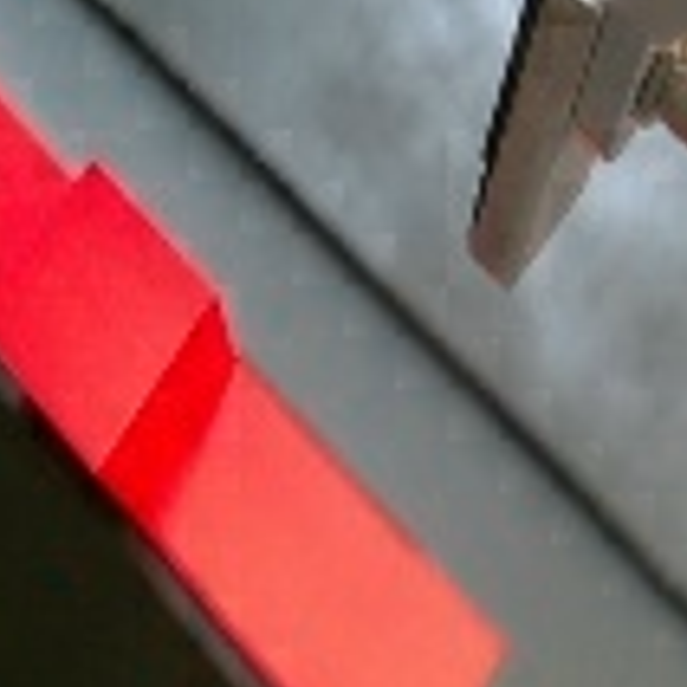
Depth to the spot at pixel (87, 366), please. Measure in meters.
About 0.165 m.
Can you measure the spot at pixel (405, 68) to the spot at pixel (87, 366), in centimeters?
About 29.6 cm.
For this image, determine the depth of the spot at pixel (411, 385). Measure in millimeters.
About 390 mm.
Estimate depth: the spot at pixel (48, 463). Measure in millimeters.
About 193 mm.
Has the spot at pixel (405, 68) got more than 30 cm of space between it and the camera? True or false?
True.
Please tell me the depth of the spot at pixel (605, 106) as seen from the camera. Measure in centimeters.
About 10.8 cm.
